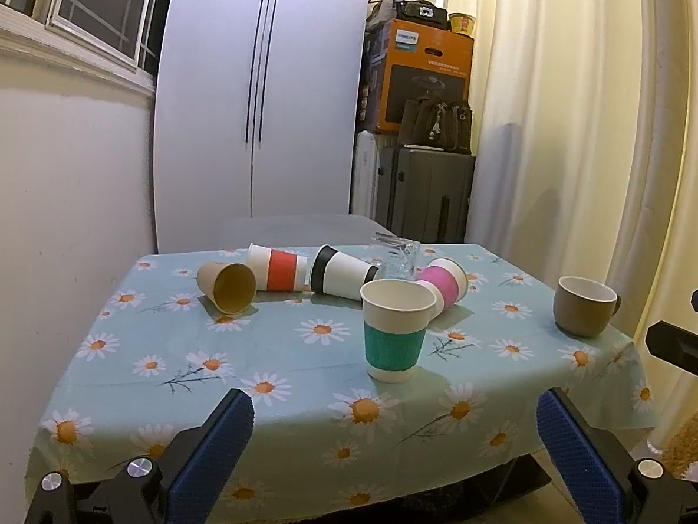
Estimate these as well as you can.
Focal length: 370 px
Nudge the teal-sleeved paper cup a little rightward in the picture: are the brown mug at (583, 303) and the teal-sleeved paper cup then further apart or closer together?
closer together
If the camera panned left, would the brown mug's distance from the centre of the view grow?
yes
